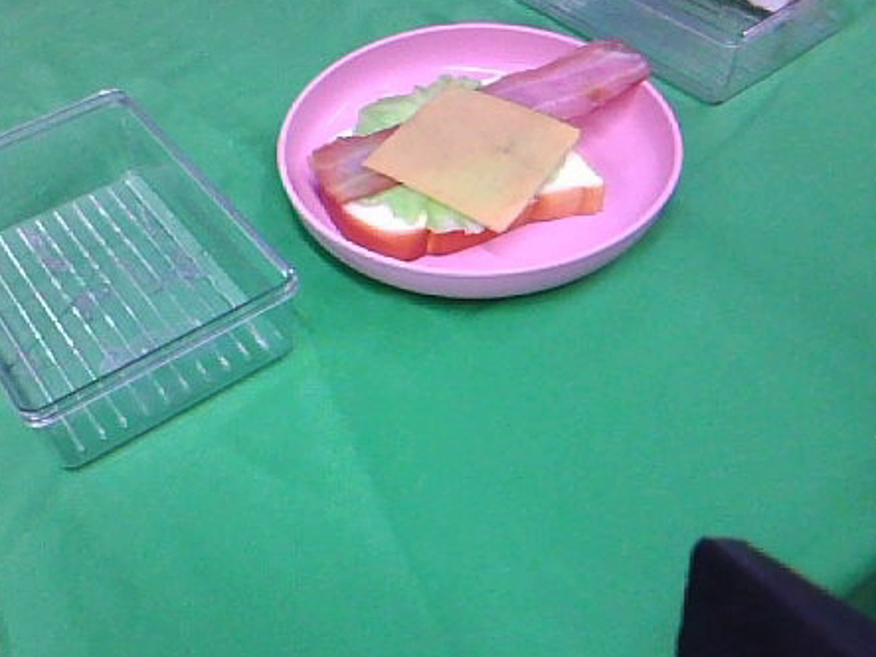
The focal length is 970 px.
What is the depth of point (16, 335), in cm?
49.2
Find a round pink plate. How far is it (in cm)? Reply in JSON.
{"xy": [633, 141], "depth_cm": 53.3}
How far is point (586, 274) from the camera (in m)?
0.479
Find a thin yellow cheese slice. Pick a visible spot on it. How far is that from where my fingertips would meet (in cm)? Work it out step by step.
Where the fingertips would meet: at (332, 613), depth ≈ 12.1 cm
Thin yellow cheese slice: at (475, 151), depth ≈ 51.3 cm
Forward = object depth − fingertip depth = 51.3 − 12.1 = 39.2 cm
Right of the fingertips ≈ 7.5 cm
Down from the fingertips ≈ -14.0 cm
Straight-line distance = √(forward² + right² + down²) = √(39.2² + 7.5² + (-14.0)²) = 42.3 cm
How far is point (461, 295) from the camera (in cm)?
47.3
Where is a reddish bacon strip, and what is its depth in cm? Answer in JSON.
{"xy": [580, 82], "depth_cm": 53.9}
